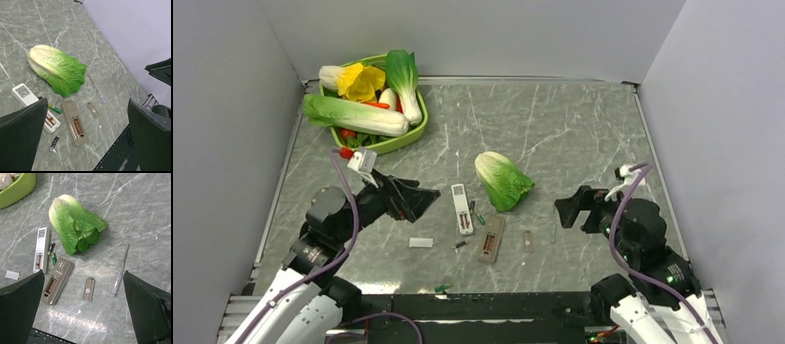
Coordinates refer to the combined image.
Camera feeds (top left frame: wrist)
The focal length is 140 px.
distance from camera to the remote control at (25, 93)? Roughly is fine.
about 36 cm
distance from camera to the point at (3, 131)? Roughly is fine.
about 8 cm
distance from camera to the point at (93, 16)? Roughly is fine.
about 87 cm
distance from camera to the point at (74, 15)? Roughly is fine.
about 74 cm
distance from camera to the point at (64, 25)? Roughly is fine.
about 64 cm
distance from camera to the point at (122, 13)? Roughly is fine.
about 75 cm
